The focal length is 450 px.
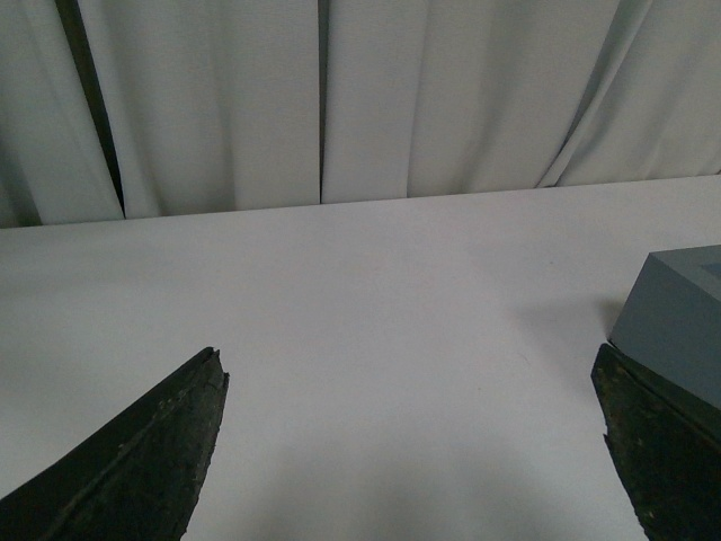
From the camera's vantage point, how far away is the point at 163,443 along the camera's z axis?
76 mm

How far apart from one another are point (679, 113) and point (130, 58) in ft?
2.035

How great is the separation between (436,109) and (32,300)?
437mm

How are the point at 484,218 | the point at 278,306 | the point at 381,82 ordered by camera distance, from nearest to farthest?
the point at 278,306 < the point at 381,82 < the point at 484,218

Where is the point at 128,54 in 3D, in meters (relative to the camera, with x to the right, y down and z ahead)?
(-0.207, -0.199, 0.399)

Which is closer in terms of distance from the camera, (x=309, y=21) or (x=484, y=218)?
(x=309, y=21)

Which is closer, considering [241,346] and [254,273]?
[241,346]

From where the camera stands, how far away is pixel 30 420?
290mm

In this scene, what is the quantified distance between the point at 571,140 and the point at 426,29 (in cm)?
23.8

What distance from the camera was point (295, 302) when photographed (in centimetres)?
39.5

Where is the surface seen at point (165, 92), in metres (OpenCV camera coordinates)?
(-0.188, -0.177, 0.429)

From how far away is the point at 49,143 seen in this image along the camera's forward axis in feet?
1.418

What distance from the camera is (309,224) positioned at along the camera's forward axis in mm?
508

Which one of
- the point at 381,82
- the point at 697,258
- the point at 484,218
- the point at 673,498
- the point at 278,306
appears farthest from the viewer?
the point at 484,218

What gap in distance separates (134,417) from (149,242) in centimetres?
44.1

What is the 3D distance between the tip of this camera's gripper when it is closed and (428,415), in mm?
210

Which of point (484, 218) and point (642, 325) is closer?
point (642, 325)

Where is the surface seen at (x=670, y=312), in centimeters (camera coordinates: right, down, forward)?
(20.6, 2.4, 29.5)

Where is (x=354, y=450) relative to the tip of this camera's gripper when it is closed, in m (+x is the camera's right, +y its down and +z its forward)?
(-0.012, 0.085, 0.173)

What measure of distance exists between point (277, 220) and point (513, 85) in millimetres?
299

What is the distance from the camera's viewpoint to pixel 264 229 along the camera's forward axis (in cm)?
49.7

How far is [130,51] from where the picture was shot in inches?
15.67

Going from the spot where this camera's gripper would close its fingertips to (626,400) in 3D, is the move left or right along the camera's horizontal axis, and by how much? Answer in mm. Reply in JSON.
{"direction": "right", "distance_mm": 42}

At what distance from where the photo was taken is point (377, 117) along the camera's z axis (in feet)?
1.552

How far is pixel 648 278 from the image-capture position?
311 mm

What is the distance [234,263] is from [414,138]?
24.5 cm

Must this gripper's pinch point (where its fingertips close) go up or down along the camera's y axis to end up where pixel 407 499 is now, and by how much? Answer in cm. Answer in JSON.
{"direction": "down", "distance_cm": 10.2}
